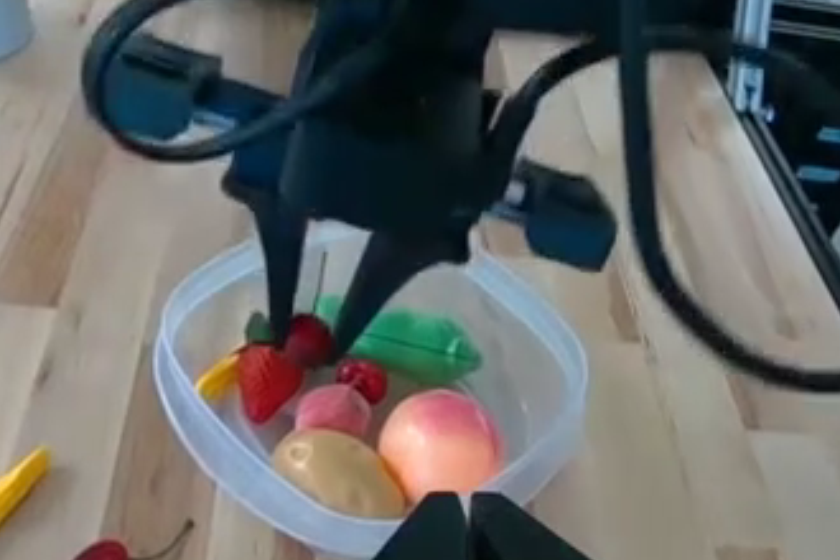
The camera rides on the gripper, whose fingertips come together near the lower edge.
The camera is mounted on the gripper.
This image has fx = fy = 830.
So if I just push forward from here, do I pass within 35 mm of the pink fruit at 332,408? Return a boolean. false
Check the distance from my fingertips to the strawberry at 271,372. The fingertips are 265 mm from the strawberry at 271,372.
Project the fingertip-to-pink fruit at 332,408 vector onto the approach axis: how long is it? 235 mm along the approach axis.
